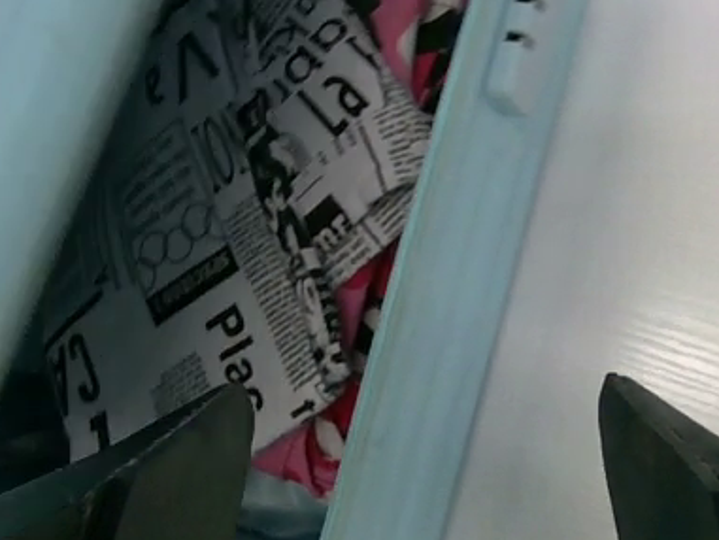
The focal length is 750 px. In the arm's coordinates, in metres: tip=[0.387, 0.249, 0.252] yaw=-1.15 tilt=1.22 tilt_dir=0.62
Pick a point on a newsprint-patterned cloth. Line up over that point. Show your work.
Newsprint-patterned cloth: pixel (240, 201)
Spot straight below the gripper: (672, 467)
Error right in the picture ≈ -0.172 m
Error up in the picture ≈ 0.130 m
Picture right, in the arm's axes = (cos(yaw), sin(yaw)) = (cos(-1.15), sin(-1.15)) = (0.408, -0.913)
Picture up, in the arm's axes = (-sin(yaw), cos(yaw)) = (0.913, 0.408)
Move = error right · picture right + error up · picture up = -0.172 · (0.408, -0.913) + 0.130 · (0.913, 0.408) = (0.049, 0.210) m
New position = tip + move = (0.387, 0.249) + (0.049, 0.210) = (0.436, 0.459) m
Distance to move = √(0.049² + 0.210²) = 0.216 m
Lined up before the move (within 0.02 m)? 0.216 ≥ 0.02, so no
